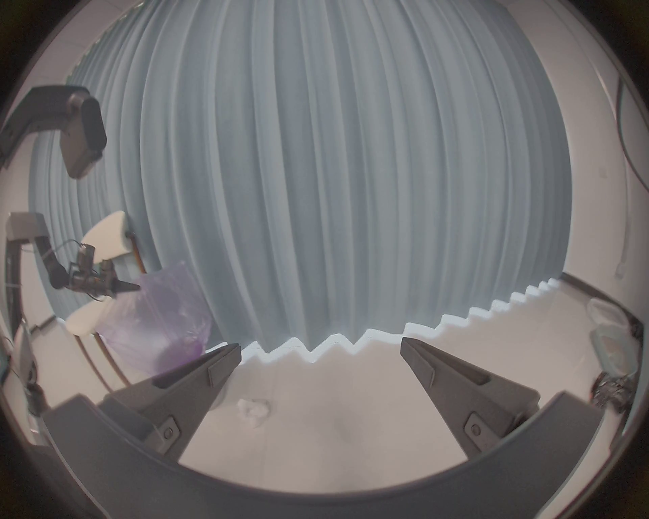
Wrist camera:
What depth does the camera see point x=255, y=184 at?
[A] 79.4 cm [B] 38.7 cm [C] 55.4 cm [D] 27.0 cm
[C]
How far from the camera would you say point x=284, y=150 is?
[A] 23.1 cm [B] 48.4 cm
[B]
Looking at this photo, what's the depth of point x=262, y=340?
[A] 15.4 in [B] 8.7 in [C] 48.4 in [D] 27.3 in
[D]
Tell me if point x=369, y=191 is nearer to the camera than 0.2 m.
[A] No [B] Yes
[A]
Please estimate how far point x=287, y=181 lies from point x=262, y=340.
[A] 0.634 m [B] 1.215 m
[A]
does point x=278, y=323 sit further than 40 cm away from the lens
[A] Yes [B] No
[A]
